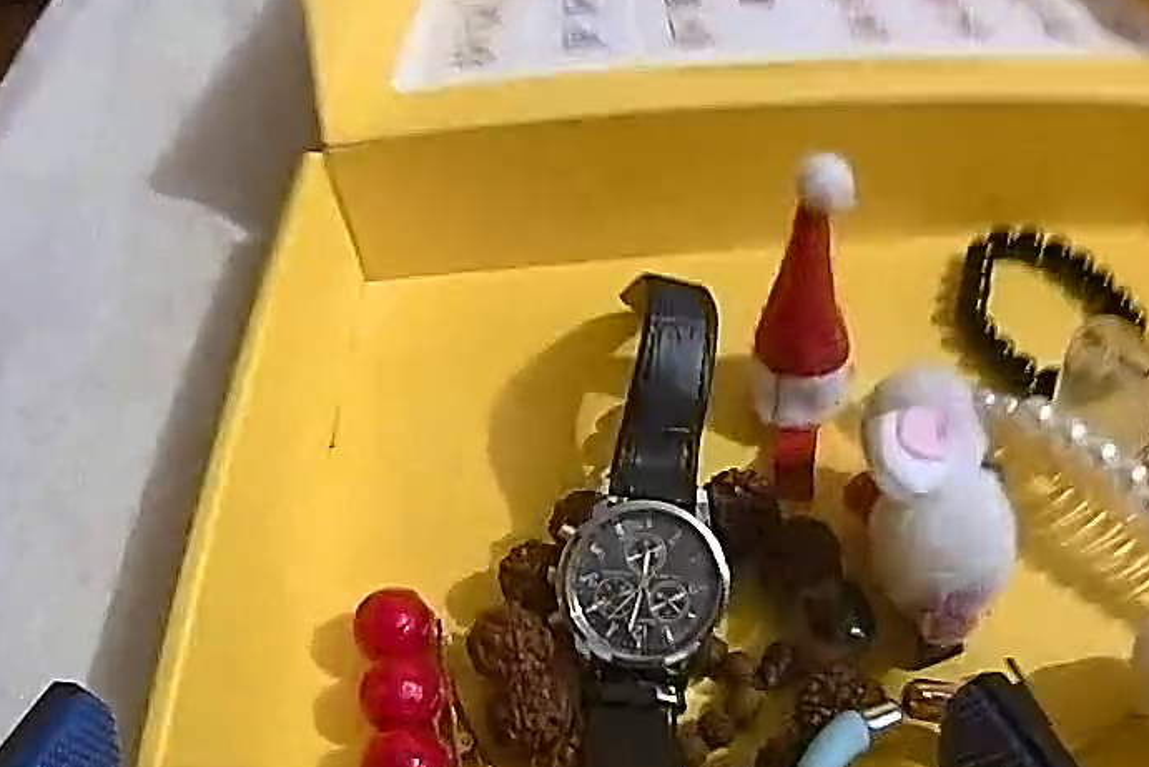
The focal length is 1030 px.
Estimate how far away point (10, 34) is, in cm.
137.1
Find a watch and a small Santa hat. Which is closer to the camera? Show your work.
Watch: pixel (646, 579), depth ~ 22.7 cm
Small Santa hat: pixel (802, 340), depth ~ 25.1 cm
Comparison: 22.7 < 25.1
Answer: watch
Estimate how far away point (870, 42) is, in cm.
30.8
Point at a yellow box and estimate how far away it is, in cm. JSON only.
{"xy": [433, 370], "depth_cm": 30.9}
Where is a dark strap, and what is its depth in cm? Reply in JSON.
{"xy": [672, 370], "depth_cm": 24.3}
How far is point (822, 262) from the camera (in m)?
0.244
